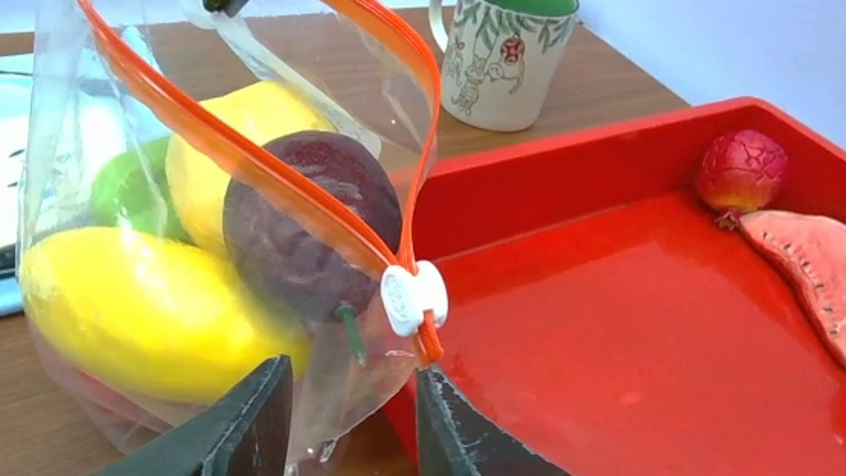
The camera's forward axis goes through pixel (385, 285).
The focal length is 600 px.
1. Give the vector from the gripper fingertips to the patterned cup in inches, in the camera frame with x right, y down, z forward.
4.5, -9.4, 12.8
